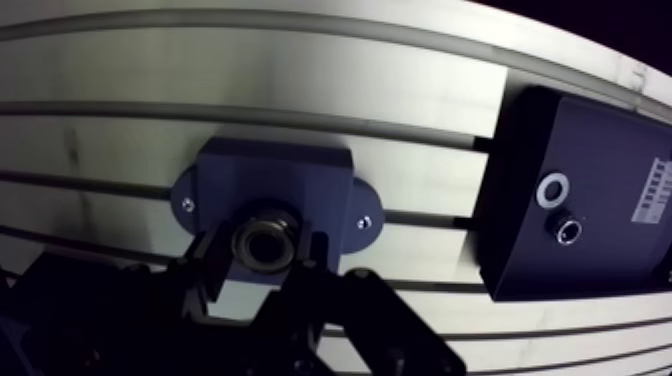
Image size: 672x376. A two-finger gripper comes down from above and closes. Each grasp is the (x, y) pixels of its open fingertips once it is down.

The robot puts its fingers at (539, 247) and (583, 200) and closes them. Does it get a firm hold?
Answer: Yes

